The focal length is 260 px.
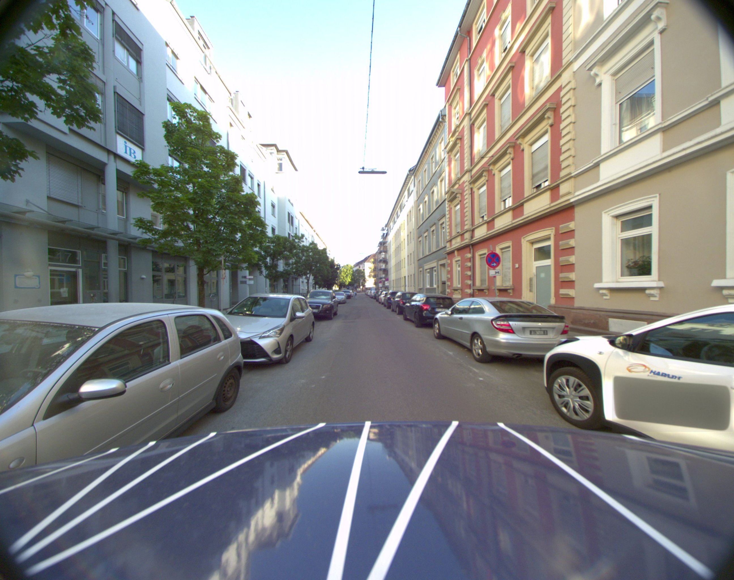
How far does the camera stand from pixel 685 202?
5.34m

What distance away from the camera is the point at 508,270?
12083 mm

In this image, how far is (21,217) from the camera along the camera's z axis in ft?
21.8

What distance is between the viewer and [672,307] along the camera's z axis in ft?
18.4

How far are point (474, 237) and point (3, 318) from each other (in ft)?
61.1

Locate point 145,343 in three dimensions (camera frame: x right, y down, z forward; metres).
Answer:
(-2.06, 0.47, 2.38)

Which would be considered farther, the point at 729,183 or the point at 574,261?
the point at 574,261

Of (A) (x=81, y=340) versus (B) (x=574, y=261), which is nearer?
(A) (x=81, y=340)

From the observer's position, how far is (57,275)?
1029cm

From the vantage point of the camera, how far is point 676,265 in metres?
5.51

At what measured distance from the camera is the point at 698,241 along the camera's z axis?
5.15m

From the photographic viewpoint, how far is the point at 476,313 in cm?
622

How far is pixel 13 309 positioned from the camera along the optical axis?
737 centimetres

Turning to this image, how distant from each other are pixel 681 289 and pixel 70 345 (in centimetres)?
955

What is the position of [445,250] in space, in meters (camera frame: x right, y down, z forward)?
(6.01, -3.32, 20.27)

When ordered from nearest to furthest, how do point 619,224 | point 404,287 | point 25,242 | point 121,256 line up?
point 619,224 < point 25,242 < point 121,256 < point 404,287

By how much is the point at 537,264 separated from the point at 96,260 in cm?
1914

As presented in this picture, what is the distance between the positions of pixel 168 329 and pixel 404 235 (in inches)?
1444

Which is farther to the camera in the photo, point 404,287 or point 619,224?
point 404,287

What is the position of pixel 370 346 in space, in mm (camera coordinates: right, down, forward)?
(61, 1600, 7740)

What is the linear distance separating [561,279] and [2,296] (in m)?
16.7

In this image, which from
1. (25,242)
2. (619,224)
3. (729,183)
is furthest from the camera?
(25,242)

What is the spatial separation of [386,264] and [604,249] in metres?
58.8
